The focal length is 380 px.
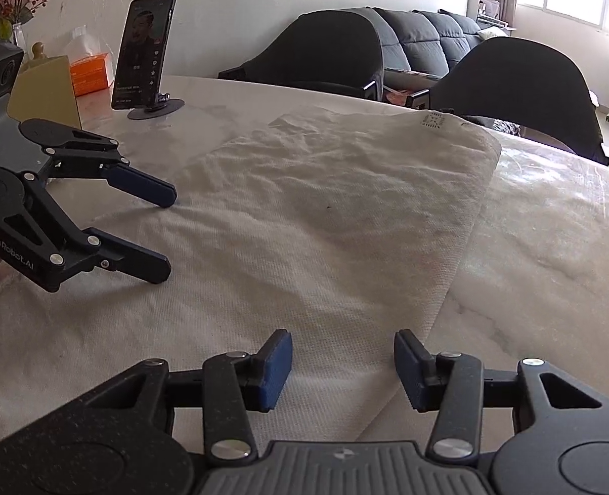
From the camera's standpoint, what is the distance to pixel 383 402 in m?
0.145

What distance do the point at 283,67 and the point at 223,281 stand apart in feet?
3.963

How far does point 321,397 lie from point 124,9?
1070 mm

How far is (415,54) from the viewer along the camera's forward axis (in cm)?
179.4

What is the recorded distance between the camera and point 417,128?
12.16 inches

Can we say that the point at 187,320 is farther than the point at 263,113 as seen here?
No

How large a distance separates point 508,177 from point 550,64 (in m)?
0.802

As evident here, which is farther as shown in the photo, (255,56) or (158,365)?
(255,56)

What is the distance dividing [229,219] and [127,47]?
1.223ft

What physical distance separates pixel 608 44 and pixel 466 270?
491.5cm

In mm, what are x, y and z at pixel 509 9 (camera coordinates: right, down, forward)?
(2405, -2925, 3437)

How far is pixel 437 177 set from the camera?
0.251 meters

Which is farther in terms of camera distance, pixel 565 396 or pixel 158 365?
pixel 158 365

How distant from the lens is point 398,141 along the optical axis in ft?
0.989

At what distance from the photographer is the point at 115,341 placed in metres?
0.174

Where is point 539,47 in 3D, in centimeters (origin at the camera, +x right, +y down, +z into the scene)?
(63.1, -55.9, 79.0)

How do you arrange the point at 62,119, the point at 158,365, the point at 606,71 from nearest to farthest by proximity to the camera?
the point at 158,365 → the point at 62,119 → the point at 606,71

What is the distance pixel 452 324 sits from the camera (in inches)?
7.10

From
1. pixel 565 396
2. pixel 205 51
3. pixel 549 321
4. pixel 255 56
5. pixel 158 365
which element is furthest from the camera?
pixel 255 56

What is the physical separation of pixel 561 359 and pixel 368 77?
1.096 meters

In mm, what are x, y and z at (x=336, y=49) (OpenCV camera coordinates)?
(91, -651, 1124)

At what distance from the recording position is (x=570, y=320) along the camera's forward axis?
0.174 meters

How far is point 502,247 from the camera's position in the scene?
0.228 metres
